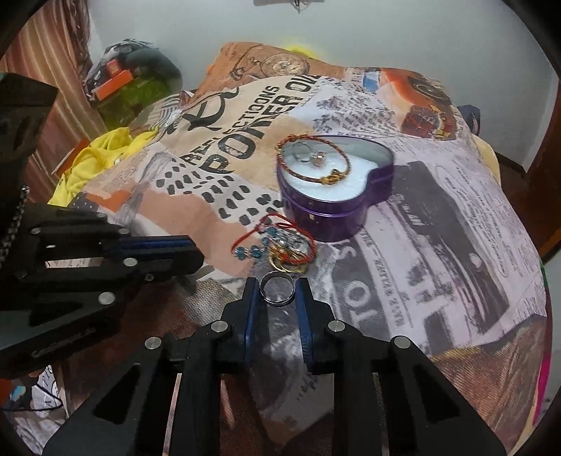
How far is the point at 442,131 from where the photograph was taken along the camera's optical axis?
0.254 metres

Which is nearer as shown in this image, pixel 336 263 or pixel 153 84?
pixel 336 263

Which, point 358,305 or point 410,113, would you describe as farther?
point 410,113

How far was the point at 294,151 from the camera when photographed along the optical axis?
0.172m

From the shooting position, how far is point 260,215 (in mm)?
170

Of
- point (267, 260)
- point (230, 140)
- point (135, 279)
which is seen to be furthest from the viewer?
point (230, 140)

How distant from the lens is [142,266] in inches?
3.73

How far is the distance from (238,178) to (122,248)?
0.122 meters

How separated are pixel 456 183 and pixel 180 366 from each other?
261 mm

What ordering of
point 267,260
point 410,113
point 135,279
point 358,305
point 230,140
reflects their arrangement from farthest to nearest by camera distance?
point 410,113, point 230,140, point 267,260, point 358,305, point 135,279

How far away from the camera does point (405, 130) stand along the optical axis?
24.7 cm

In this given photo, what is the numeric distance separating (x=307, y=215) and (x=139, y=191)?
0.468ft

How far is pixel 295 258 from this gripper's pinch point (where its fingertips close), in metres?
0.025

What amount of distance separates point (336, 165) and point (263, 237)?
8.3 cm

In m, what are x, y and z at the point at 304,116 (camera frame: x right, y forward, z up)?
(0.037, 0.231, 0.138)

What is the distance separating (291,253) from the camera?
14.2 cm

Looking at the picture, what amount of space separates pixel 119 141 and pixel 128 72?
3.313ft

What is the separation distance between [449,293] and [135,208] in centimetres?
23.2

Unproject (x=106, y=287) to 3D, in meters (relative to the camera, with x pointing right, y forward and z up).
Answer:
(-0.073, 0.072, -0.024)

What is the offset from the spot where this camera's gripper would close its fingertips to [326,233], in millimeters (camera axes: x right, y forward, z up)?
(34, 10, 35)

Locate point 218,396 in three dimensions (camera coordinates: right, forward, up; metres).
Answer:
(-0.017, 0.052, -0.052)

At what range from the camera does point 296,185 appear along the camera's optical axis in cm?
14.8

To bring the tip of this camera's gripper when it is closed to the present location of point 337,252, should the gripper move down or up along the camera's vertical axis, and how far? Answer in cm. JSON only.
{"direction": "up", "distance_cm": 2.4}

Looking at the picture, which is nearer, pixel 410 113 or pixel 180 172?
pixel 180 172

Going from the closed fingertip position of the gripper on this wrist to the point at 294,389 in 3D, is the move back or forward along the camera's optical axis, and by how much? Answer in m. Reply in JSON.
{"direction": "back", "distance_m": 0.043}

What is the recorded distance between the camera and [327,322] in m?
0.080

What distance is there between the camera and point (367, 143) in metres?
0.168
